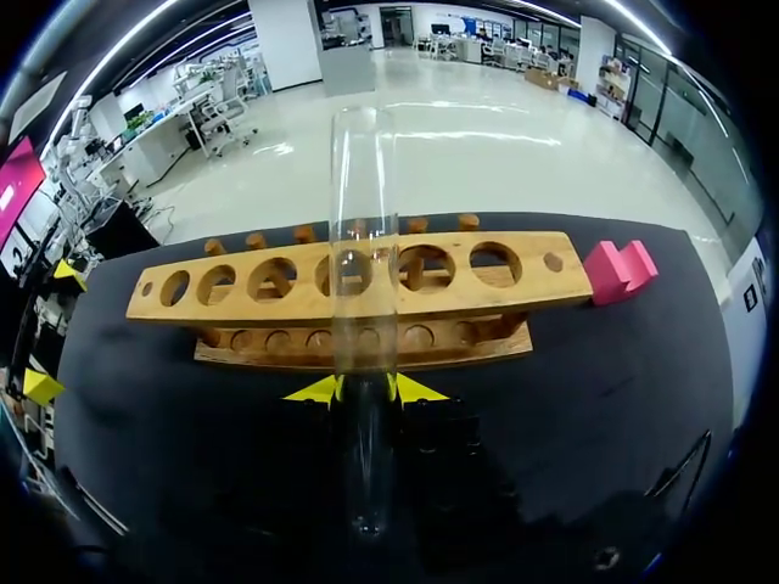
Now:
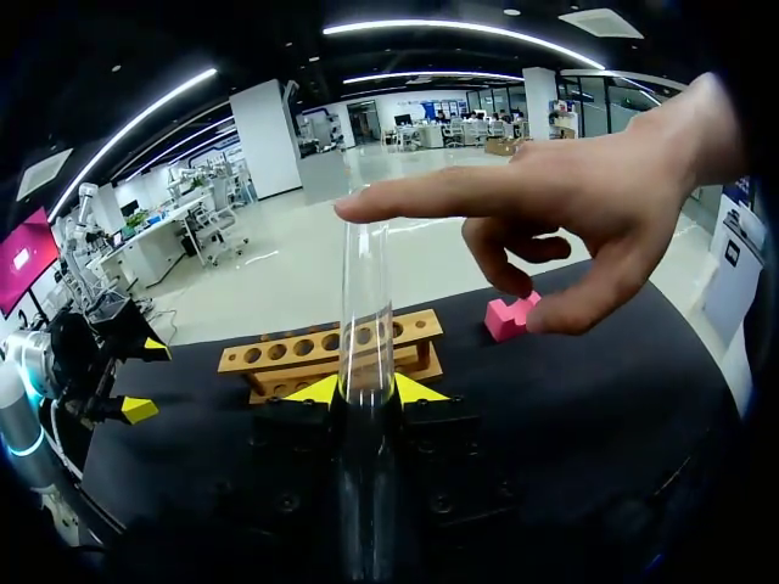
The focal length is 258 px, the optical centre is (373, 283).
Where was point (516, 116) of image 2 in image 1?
[564, 56]
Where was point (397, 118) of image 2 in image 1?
[434, 26]
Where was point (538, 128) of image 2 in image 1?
[586, 75]
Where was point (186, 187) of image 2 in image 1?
[194, 83]
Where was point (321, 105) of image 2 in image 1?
[351, 4]
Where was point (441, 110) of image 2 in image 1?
[483, 28]
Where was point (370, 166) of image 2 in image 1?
[398, 68]
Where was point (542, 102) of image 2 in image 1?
[595, 54]
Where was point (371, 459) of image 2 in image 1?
on the gripper
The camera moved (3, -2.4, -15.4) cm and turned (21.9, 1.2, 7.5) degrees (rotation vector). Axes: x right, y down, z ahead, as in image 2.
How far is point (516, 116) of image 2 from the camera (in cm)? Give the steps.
Match in image 1: (564, 56)
Lens distortion: too large to triangulate
Estimated depth ≈ 453.7 cm
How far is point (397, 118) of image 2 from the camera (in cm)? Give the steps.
Match in image 1: (434, 26)
Lens distortion: too large to triangulate
Estimated depth ≈ 550.4 cm
